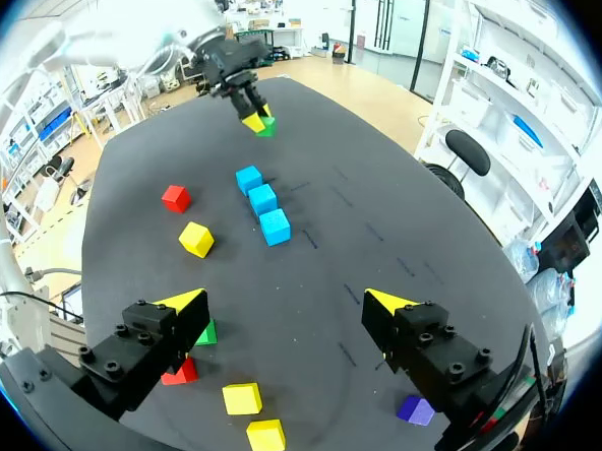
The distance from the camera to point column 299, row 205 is 31.0 centimetres.
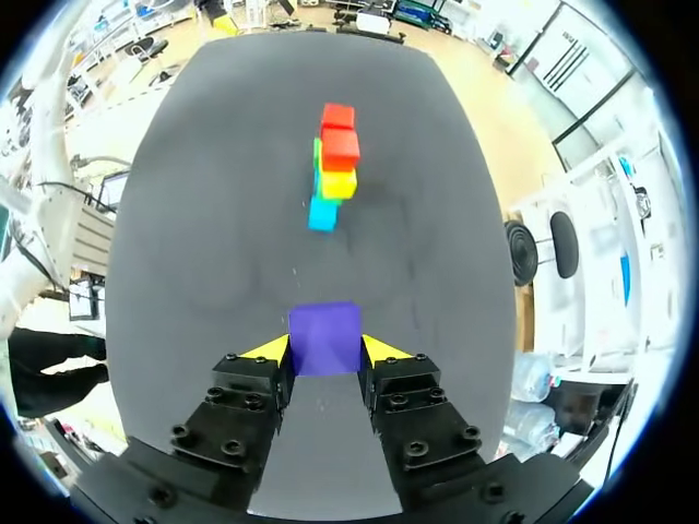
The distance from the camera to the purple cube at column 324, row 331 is 10.4 centimetres.
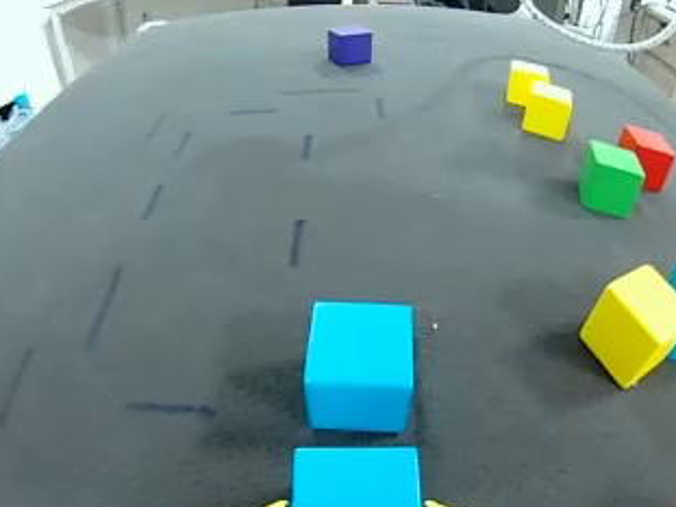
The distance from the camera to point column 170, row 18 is 274.7 centimetres.
